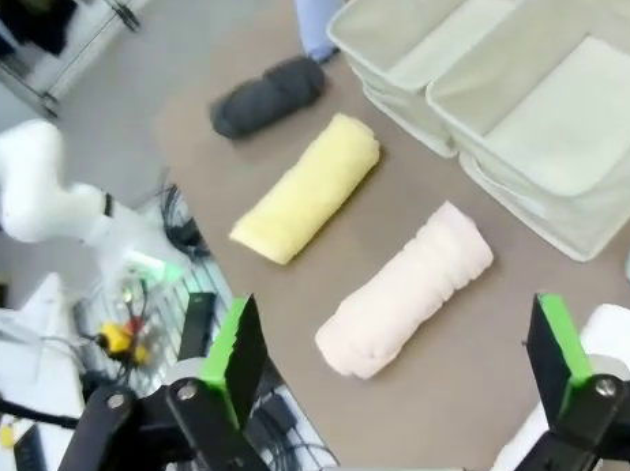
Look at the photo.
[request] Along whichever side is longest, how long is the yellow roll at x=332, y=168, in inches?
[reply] My estimate is 8.6in.
